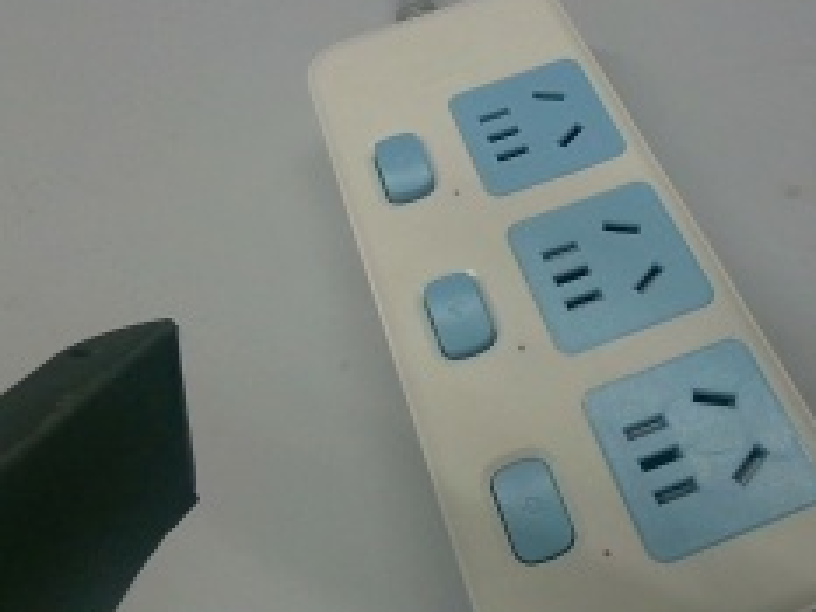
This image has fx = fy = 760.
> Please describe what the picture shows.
The picture shows a cream power strip with three blue sockets and three blue switches lying on a plain grey surface, with a dark angular object at the lower left.
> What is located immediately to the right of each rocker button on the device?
A blue socket panel with five slots is located to the right of each rocker button.
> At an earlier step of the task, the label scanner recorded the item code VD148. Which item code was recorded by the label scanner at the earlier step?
VD148
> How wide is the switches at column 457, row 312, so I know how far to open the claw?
1 centimeter
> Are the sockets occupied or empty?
All of the visible sockets are empty.
